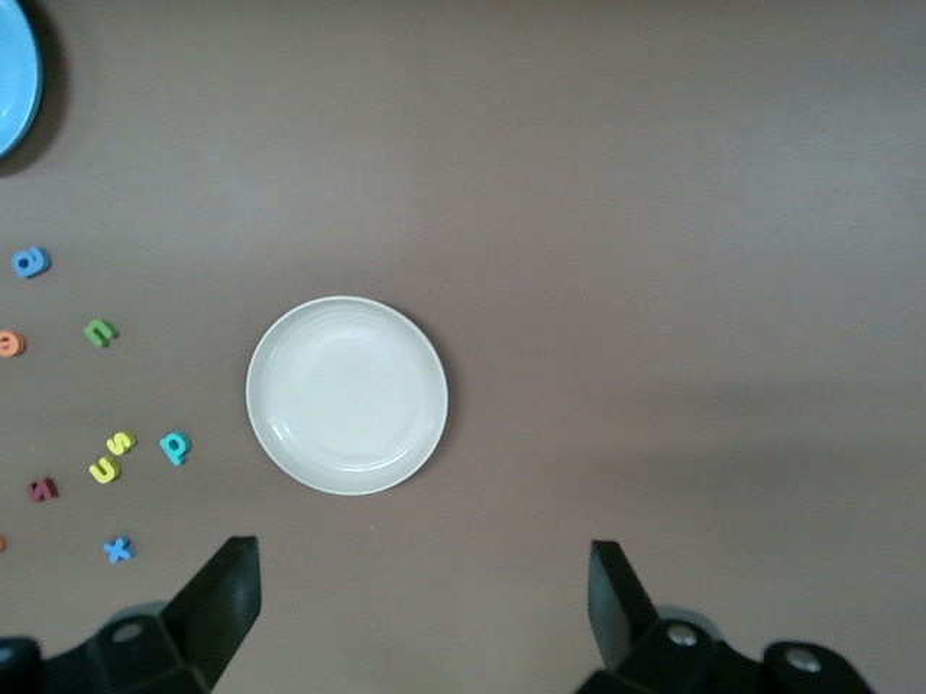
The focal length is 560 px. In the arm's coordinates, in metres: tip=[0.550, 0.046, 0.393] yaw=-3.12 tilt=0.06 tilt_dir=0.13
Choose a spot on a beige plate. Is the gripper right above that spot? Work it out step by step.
Beige plate: at (347, 395)
Where the gripper would land: (474, 360)
Offset right in the picture ≈ -0.128 m
Offset up in the picture ≈ -0.034 m
Picture right, in the arm's axes = (cos(yaw), sin(yaw)) = (cos(-3.12), sin(-3.12)) = (-1.000, -0.022)
Picture up, in the arm's axes = (-sin(yaw), cos(yaw)) = (0.022, -1.000)
Move = offset right · picture right + offset up · picture up = -0.128 · (-1.000, -0.022) + (-0.034) · (0.022, -1.000) = (0.127, 0.037) m
New position = tip + move = (0.550, 0.046) + (0.127, 0.037) = (0.677, 0.083) m
Length of the move = √(0.127² + 0.037²) = 0.132 m
Lined up (within 0.02 m)? 0.132 ≥ 0.02, so no
